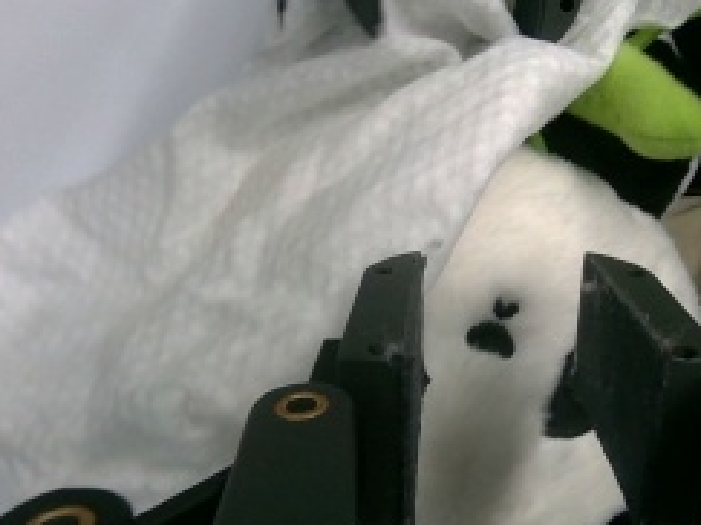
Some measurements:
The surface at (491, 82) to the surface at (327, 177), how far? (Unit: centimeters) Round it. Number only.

4

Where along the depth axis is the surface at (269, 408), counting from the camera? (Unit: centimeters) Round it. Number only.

7

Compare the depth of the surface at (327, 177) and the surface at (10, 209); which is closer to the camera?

surface at (327, 177)

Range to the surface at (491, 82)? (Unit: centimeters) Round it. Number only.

12

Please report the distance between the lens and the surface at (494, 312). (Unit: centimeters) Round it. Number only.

12

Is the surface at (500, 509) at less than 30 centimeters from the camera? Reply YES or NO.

YES

